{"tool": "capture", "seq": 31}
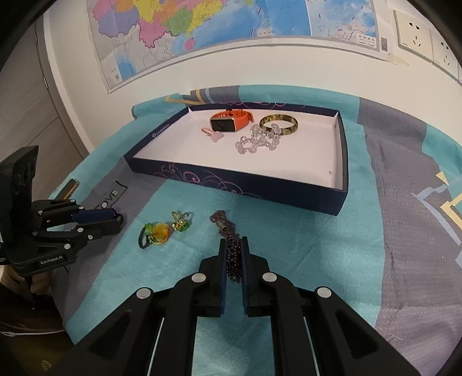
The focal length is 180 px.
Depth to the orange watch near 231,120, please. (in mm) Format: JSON {"estimate_mm": 251}
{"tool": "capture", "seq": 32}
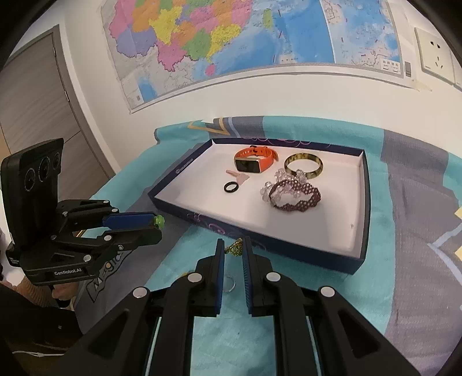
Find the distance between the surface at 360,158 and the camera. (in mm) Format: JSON {"estimate_mm": 214}
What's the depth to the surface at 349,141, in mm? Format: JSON {"estimate_mm": 264}
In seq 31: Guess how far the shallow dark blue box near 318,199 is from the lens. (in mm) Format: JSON {"estimate_mm": 135}
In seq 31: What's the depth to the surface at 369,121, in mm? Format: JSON {"estimate_mm": 237}
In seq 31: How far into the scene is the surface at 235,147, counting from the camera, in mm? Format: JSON {"estimate_mm": 237}
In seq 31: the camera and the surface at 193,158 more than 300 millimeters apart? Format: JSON {"estimate": false}
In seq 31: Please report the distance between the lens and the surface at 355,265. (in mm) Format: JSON {"estimate_mm": 106}
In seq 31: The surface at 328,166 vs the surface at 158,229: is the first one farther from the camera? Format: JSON {"estimate": true}
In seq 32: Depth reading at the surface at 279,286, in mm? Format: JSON {"estimate_mm": 71}
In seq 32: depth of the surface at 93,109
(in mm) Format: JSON {"estimate_mm": 865}
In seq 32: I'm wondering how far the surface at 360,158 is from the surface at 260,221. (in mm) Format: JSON {"estimate_mm": 186}
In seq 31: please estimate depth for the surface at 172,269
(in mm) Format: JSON {"estimate_mm": 136}
